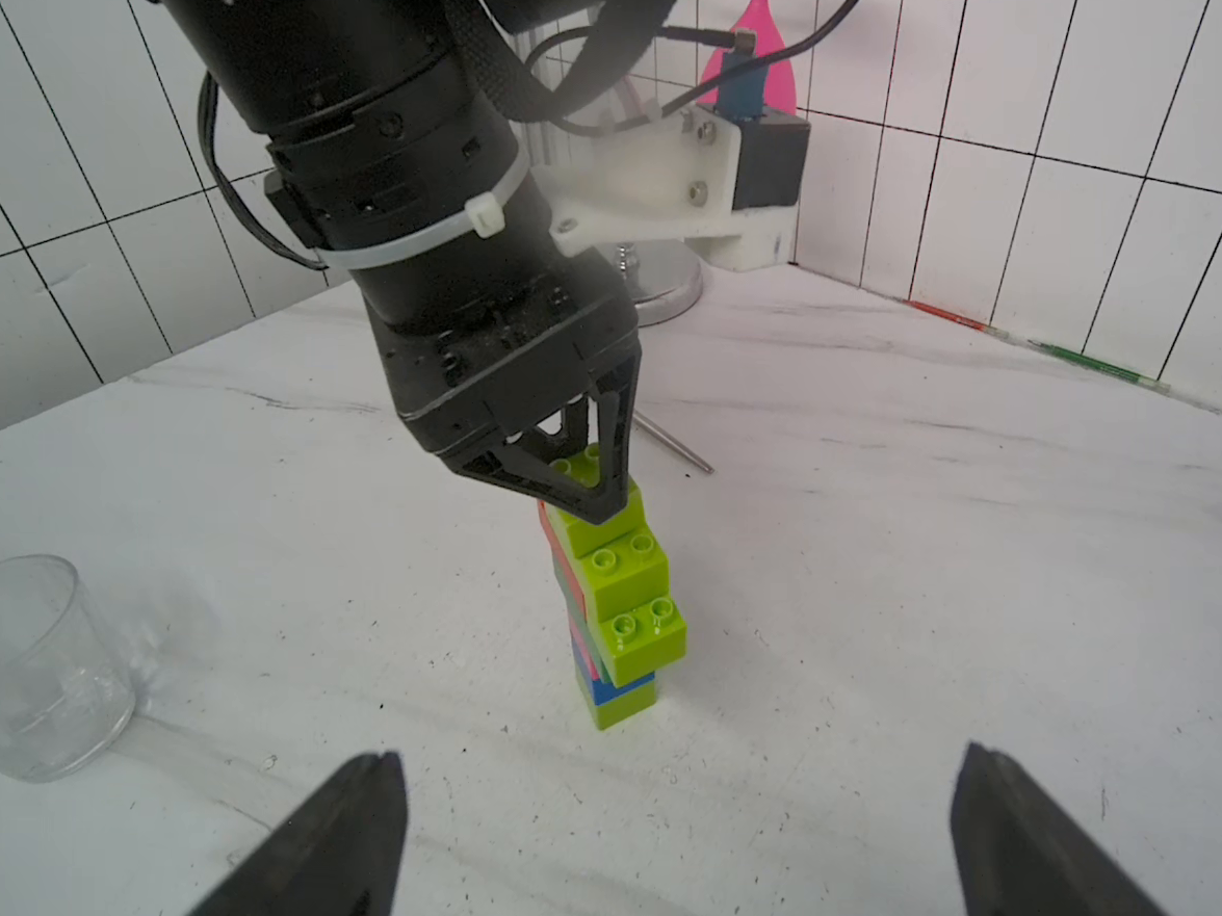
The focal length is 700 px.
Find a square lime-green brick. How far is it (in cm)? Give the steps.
Pixel: (638, 640)
Edge pixels: (600, 659), (684, 621)
Size in pixels = √((684 − 600)² + (659 − 621)²) = 92 px
Physical size ≈ 3.4 cm
Depth = focal length × physical size ÷ size in pixels = 700 × 3.4 ÷ 92 = 25.9 cm
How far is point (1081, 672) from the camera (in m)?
0.36
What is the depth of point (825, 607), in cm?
39.0
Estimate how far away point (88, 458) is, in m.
0.51
